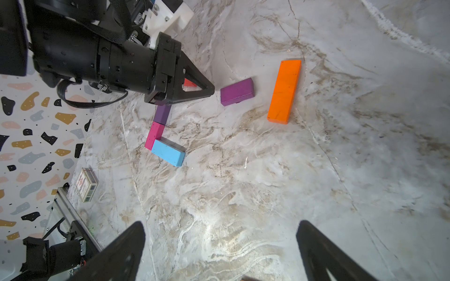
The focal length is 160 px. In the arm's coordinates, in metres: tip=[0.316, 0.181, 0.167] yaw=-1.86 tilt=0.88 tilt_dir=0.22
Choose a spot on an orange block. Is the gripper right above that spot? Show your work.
Orange block: pixel (279, 113)
Going straight down, the gripper lands at: (276, 206)
Gap right in the image ≈ 0.017 m
Gap up in the image ≈ 0.119 m
Image right, in the arm's axes = (cos(yaw), sin(yaw)) = (cos(-1.86), sin(-1.86)) = (-0.285, -0.958)
Image up, in the arm's axes = (-sin(yaw), cos(yaw)) = (0.958, -0.285)
Move = gap right × image right + gap up × image up = 0.017 × (-0.285, -0.958) + 0.119 × (0.958, -0.285) = (0.109, -0.050) m
Target = tip + move = (0.316, 0.181) + (0.109, -0.050) = (0.425, 0.131) m
Distance to move = √(0.109² + (-0.050)²) = 0.120 m
Lined up (within 0.02 m)? 0.120 ≥ 0.02, so no
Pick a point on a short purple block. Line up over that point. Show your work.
Short purple block: pixel (238, 92)
Going straight down, the gripper lands at: (276, 206)
Gap right in the image ≈ -0.045 m
Gap up in the image ≈ 0.168 m
Image right, in the arm's axes = (cos(yaw), sin(yaw)) = (cos(-1.86), sin(-1.86)) = (-0.285, -0.958)
Image up, in the arm's axes = (-sin(yaw), cos(yaw)) = (0.958, -0.285)
Move = gap right × image right + gap up × image up = -0.045 × (-0.285, -0.958) + 0.168 × (0.958, -0.285) = (0.174, -0.005) m
Target = tip + move = (0.316, 0.181) + (0.174, -0.005) = (0.490, 0.176) m
Distance to move = √(0.174² + (-0.005)²) = 0.174 m
Lined up before the move (within 0.02 m)? 0.174 ≥ 0.02, so no
